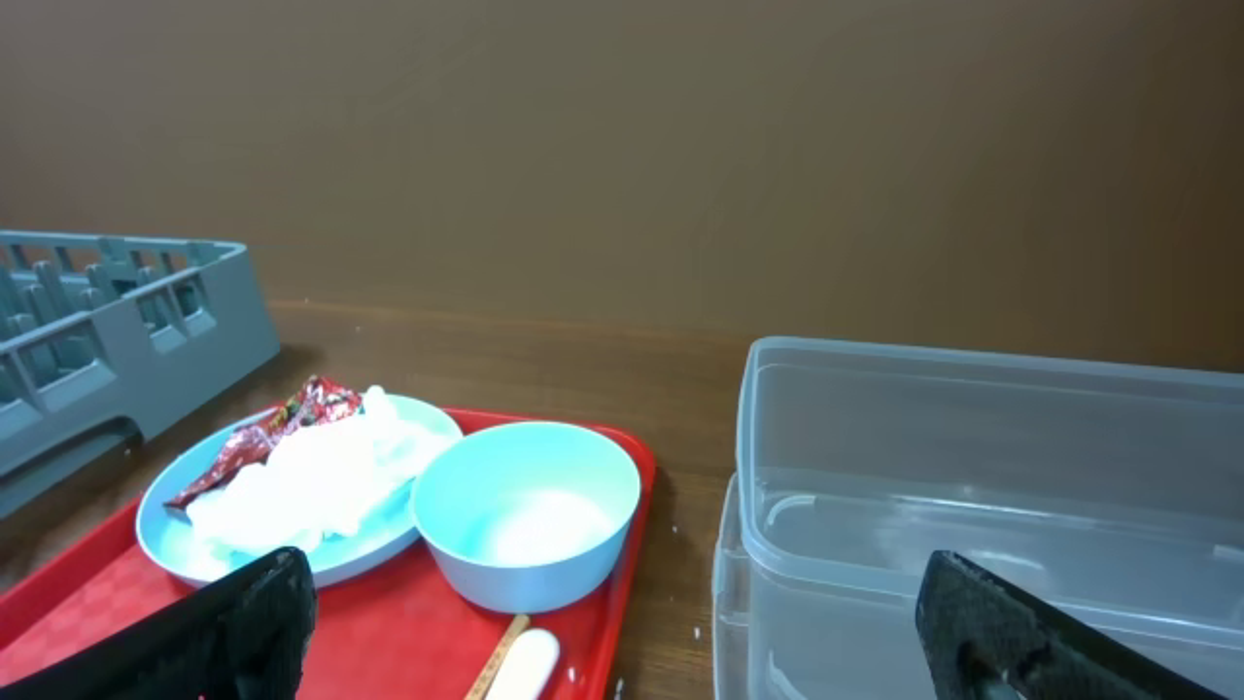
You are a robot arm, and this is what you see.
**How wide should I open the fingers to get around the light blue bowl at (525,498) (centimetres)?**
11.7 centimetres

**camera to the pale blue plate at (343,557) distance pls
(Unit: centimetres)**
34.2 centimetres

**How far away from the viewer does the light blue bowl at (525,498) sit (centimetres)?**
38.5 centimetres

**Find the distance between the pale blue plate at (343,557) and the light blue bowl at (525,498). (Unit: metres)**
0.105 metres

